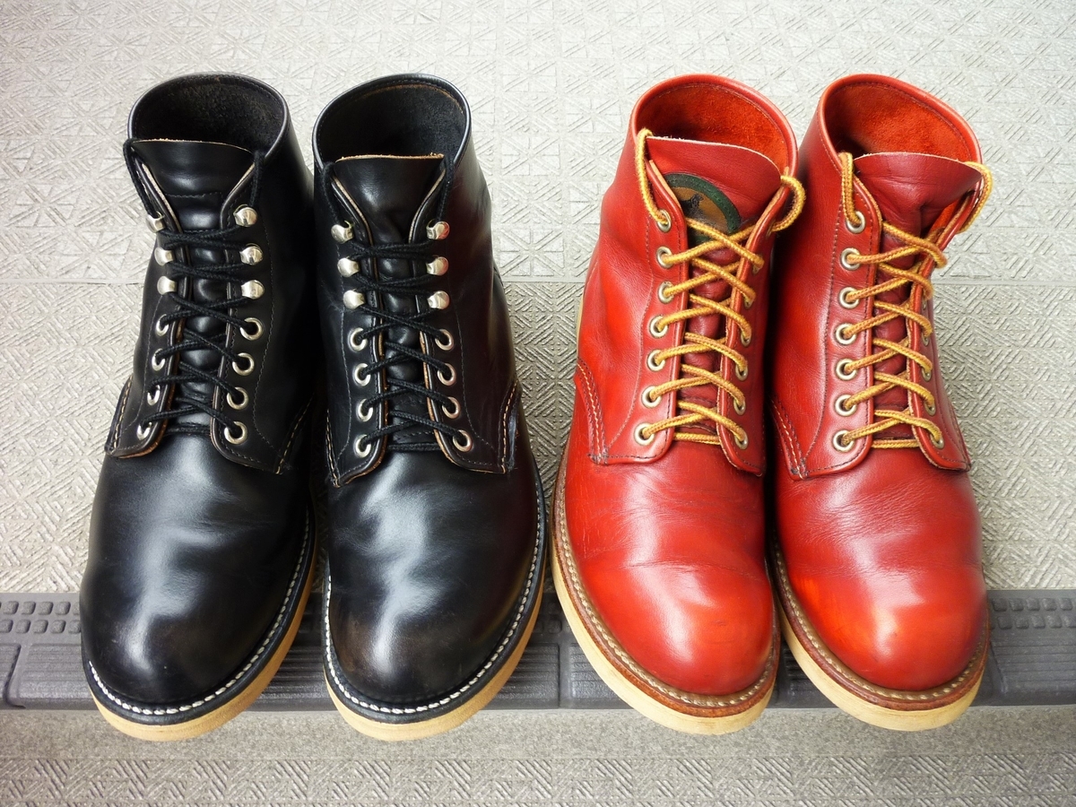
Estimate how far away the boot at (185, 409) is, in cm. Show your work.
Edges: (243, 74), (176, 739)
Real span ≈ 32.7 cm
Apparent span = √((243 − 176)² + (739 − 74)²) = 668 px
Focal length ≈ 780 px
Depth = focal length × real span ÷ apparent span = 780 × 32.7 ÷ 668 = 38.2 cm
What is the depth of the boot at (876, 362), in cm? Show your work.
Edges: (880, 73), (872, 725)
Real span ≈ 32.6 cm
Apparent span = √((880 − 872)² + (725 − 73)²) = 652 px
Depth = focal length × real span ÷ apparent span = 780 × 32.6 ÷ 652 = 39.0 cm
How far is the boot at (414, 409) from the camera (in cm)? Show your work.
Edges: (418, 75), (435, 734)
Real span ≈ 32.4 cm
Apparent span = √((435 − 418)² + (734 − 75)²) = 659 px
Depth = focal length × real span ÷ apparent span = 780 × 32.4 ÷ 659 = 38.3 cm
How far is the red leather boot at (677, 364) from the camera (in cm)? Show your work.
Edges: (694, 76), (659, 724)
Real span ≈ 32.2 cm
Apparent span = √((694 − 659)² + (724 − 76)²) = 649 px
Depth = focal length × real span ÷ apparent span = 780 × 32.2 ÷ 649 = 38.7 cm
